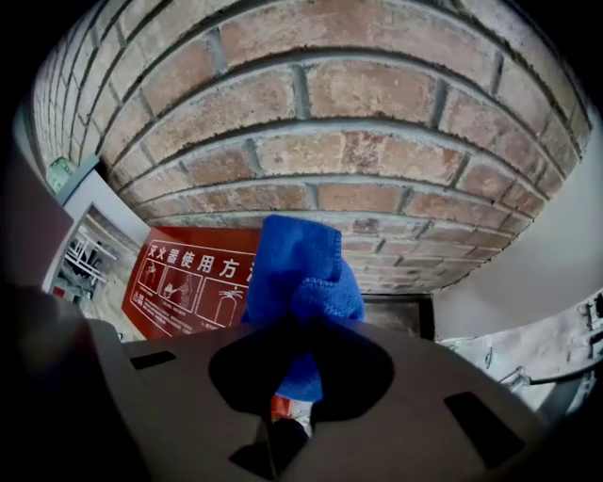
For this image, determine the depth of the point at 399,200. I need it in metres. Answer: 0.165 metres
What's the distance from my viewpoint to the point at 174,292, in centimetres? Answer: 14.6 centimetres
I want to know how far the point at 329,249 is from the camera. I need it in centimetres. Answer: 11.2 centimetres
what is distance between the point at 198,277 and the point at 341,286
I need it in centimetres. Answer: 16.9 centimetres
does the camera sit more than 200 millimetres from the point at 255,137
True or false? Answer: false
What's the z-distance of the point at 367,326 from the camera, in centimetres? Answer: 7.2 centimetres
